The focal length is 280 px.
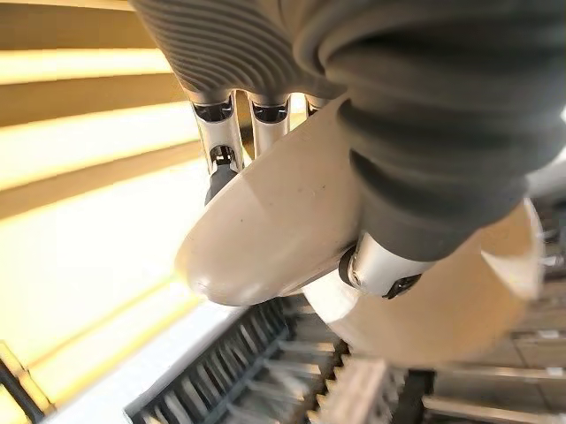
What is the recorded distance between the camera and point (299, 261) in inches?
3.69

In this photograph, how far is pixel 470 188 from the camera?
2.21 inches

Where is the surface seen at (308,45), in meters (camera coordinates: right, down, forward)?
(0.004, -0.037, 0.057)

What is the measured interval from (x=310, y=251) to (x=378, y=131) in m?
0.05

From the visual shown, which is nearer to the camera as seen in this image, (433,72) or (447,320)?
(433,72)

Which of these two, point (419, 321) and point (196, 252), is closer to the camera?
point (196, 252)

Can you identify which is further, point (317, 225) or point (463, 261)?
point (463, 261)

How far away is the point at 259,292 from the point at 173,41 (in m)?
0.08

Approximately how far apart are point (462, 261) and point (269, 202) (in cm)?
13.9

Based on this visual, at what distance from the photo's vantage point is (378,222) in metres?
0.07

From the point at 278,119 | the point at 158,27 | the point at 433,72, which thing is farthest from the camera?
the point at 278,119

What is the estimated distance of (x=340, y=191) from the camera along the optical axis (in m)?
0.09

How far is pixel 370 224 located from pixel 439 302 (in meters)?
0.13

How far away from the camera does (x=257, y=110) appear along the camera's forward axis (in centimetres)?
13.9

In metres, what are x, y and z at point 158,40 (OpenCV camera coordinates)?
(-0.036, -0.052, 0.078)

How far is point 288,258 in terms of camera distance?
0.09 meters

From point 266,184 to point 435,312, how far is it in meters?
0.15

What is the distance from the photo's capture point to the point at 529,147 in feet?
0.17

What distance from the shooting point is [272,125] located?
143mm

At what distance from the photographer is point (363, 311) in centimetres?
19.0

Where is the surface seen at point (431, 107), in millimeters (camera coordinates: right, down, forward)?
(25, -21, 49)

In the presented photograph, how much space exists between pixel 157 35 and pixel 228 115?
5.1 cm

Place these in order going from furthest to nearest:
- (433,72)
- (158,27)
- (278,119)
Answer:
(278,119) > (158,27) > (433,72)
